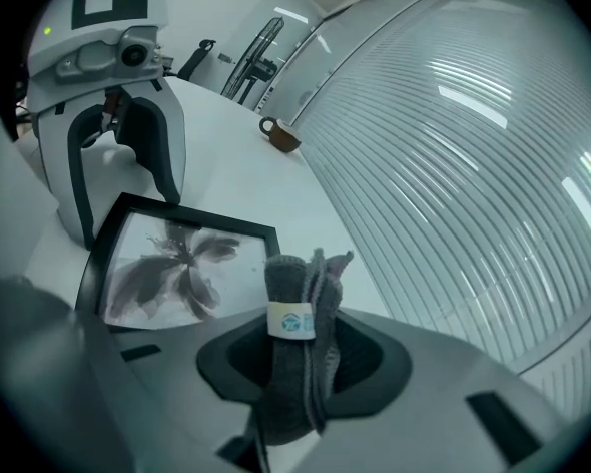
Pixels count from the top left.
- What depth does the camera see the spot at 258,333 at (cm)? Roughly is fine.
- About 7 centimeters from the camera.
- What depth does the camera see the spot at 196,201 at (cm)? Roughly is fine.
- About 14 centimeters from the camera.
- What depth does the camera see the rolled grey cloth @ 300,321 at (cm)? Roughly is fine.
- About 7 centimeters from the camera.
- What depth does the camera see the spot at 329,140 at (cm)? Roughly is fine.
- About 47 centimeters from the camera.
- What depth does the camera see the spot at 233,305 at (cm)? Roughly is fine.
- About 10 centimeters from the camera.
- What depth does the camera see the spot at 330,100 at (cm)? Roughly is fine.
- About 50 centimeters from the camera.
